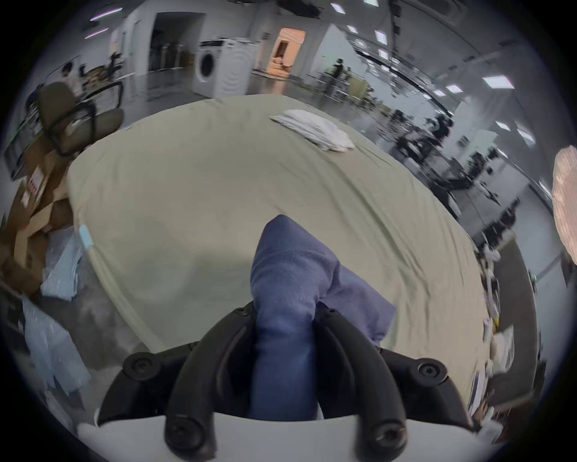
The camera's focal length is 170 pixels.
Which is at less depth: pixel column 301, row 94 or pixel column 182, row 316?
pixel column 182, row 316
Is pixel column 162, row 324 less than 0.082 m away from where the picture was taken? True or false?
false
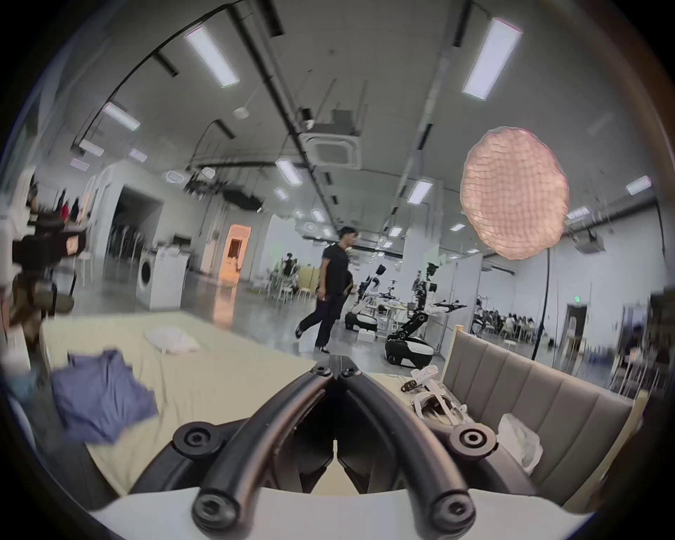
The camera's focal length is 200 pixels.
Which is at less depth: pixel column 463, row 405 or pixel column 224, row 391?
pixel column 224, row 391
Is pixel column 317, row 243 less than 4.1 m away from where the picture was taken? True or false?
false
